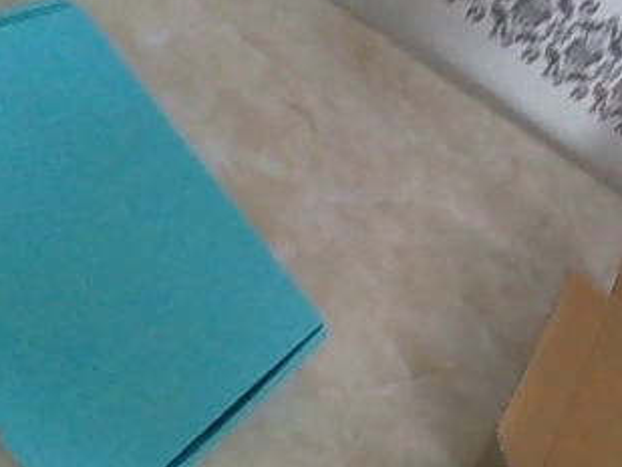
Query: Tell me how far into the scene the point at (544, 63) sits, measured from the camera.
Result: Depth: 62.9 centimeters.
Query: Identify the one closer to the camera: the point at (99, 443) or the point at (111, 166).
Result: That's the point at (99, 443).
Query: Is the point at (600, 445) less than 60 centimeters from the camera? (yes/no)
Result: yes
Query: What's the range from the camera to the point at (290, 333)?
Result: It's about 37.1 centimeters away.
